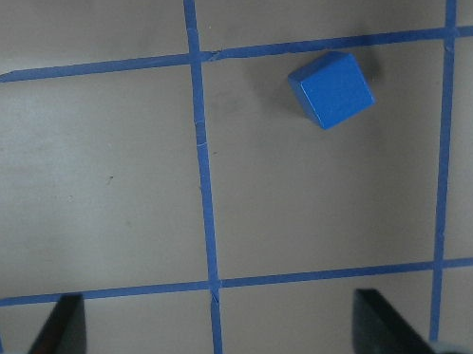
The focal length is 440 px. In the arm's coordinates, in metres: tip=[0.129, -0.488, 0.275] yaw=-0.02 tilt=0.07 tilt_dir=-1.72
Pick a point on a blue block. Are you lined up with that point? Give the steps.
Blue block: at (330, 87)
Going straight down, the gripper lands at: (198, 151)
Gap right in the picture ≈ 0.110 m
Gap up in the picture ≈ 0.063 m
Picture right, in the arm's axes = (cos(yaw), sin(yaw)) = (cos(-0.02), sin(-0.02)) = (1.000, -0.020)
Picture up, in the arm's axes = (-sin(yaw), cos(yaw)) = (0.020, 1.000)
Move = gap right · picture right + gap up · picture up = 0.110 · (1.000, -0.020) + 0.063 · (0.020, 1.000) = (0.111, 0.061) m
New position = tip + move = (0.129, -0.488) + (0.111, 0.061) = (0.240, -0.427) m
Distance to move = √(0.111² + 0.061²) = 0.127 m
Lined up (within 0.02 m)? 0.127 ≥ 0.02, so no
